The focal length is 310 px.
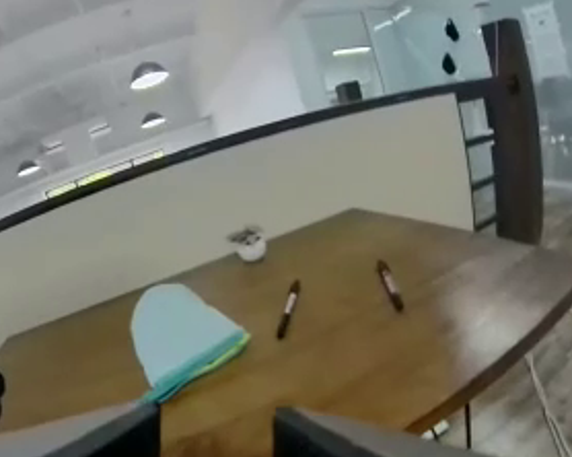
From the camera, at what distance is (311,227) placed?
0.813 meters

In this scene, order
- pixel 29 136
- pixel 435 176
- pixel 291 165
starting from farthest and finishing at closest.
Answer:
pixel 29 136 > pixel 435 176 > pixel 291 165

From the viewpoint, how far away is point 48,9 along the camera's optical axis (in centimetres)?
251.2

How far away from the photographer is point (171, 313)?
41.4cm

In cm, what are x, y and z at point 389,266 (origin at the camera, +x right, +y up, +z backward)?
(17.1, -6.0, -51.1)

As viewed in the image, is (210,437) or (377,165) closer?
(210,437)

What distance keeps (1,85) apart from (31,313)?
14.974 ft

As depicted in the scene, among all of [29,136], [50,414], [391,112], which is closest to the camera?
[50,414]

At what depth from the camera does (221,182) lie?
732 millimetres

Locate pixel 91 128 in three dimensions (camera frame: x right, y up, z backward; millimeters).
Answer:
(-2947, 1635, -4120)

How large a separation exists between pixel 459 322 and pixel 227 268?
47.1 cm

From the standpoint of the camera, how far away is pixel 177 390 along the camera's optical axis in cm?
31.8

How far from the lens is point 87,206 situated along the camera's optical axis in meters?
0.610

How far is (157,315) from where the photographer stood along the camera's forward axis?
0.408 metres

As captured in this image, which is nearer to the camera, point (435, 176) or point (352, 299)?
point (352, 299)

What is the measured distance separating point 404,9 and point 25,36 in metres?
4.622

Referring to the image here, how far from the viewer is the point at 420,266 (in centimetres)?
48.5

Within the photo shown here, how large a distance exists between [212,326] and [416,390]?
10.10 inches

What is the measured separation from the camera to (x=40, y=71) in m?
3.189

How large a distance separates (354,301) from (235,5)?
12.552ft

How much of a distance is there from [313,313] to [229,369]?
14.3 centimetres

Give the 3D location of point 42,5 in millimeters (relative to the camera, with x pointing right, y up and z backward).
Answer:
(-2547, 2626, -2401)

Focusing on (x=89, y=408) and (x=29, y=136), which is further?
(x=29, y=136)
